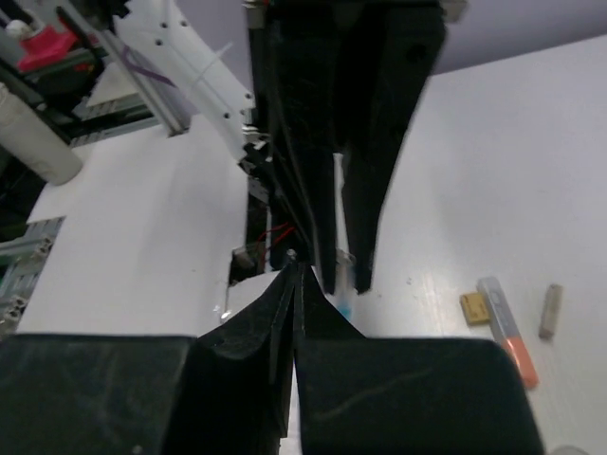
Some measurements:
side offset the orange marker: Right 20.6 cm
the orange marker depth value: 38.3 cm
